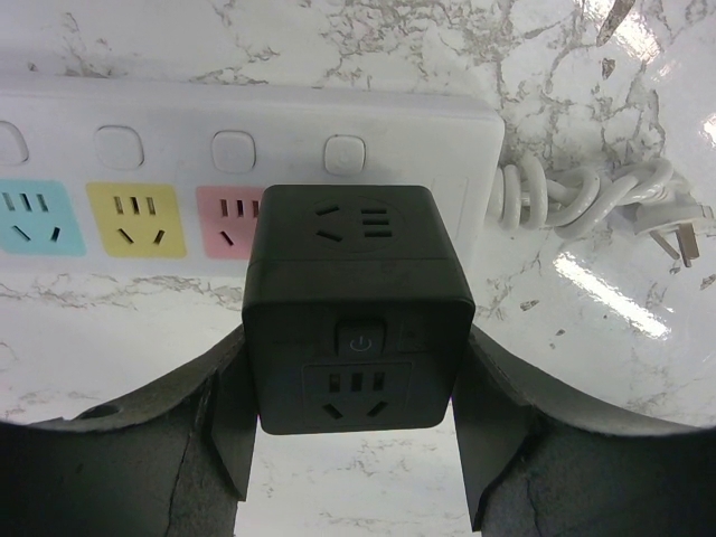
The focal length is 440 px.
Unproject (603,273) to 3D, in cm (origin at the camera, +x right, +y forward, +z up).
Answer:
(13.3, 24.3, -0.2)

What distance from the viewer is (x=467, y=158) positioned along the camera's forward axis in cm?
17.0

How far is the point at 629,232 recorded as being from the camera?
229 mm

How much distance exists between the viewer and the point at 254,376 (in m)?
0.12

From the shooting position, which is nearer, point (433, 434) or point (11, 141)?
point (11, 141)

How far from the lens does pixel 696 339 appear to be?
0.28 meters

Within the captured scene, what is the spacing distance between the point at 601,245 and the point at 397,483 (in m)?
0.24

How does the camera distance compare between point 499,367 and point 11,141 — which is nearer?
point 499,367

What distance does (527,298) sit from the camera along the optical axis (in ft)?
0.82

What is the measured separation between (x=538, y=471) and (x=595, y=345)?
0.23 metres

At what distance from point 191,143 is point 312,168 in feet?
0.15

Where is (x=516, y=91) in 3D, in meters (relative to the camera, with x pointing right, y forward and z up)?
(0.065, 0.186, 0.076)

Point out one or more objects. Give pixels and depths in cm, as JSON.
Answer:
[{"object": "black cube plug", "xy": [358, 257], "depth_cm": 11.8}, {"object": "white power strip", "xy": [145, 134], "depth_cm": 15.9}, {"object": "marble table", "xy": [369, 45], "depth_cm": 17.3}, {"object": "pink socket", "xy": [229, 218], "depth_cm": 18.0}]

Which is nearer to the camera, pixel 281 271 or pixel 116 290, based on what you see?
pixel 281 271

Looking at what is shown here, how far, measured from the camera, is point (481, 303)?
25.1 cm

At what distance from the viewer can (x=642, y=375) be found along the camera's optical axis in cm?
29.5

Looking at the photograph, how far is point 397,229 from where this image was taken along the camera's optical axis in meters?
0.13

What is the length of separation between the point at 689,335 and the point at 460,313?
248mm
